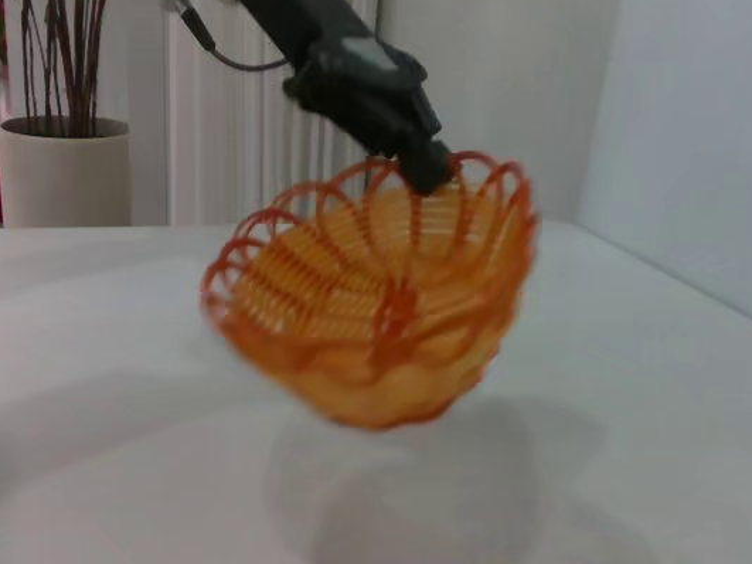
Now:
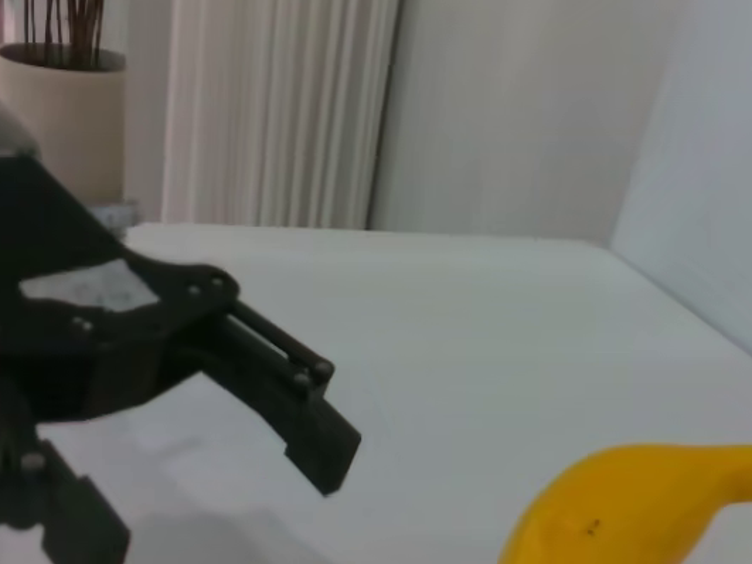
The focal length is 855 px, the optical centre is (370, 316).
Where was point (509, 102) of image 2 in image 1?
[480, 120]
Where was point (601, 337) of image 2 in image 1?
[570, 283]
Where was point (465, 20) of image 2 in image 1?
[434, 55]
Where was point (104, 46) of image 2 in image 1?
[100, 115]
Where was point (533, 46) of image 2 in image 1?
[496, 69]
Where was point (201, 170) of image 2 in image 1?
[207, 212]
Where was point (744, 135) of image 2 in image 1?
[672, 113]
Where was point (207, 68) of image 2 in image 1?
[206, 119]
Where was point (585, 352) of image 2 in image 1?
[558, 293]
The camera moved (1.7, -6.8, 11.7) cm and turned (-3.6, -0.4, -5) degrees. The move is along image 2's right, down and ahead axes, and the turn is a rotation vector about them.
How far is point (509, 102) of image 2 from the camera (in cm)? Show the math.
Same point in image 1: (480, 120)
Lens distortion: small
Without the rotation = (480, 120) rotated by (3.6, 0.4, 5) degrees = (507, 73)
Shift in y = 73 − 102 = -29 px
Pixels from centre = 73 − 316 = -243 px
Depth = (focal length × move down − pixels from centre × move ahead) / shift = (855 × (-6.8) − (-243) × 11.7) / (-29) = (-5814 − (-2843.1)) / (-29) = -2970.9 / (-29) = 102.4 cm
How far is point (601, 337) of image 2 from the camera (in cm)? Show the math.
Same point in image 1: (570, 283)
Lens distortion: small
Without the rotation = (570, 283) rotated by (3.6, 0.4, 5) degrees = (582, 247)
Shift in y = 247 − 337 = -90 px
Pixels from centre = 247 − 316 = -69 px
Depth = (focal length × move down − pixels from centre × move ahead) / shift = (855 × (-6.8) − (-69) × 11.7) / (-90) = (-5814 − (-807.3)) / (-90) = -5006.7 / (-90) = 55.6 cm
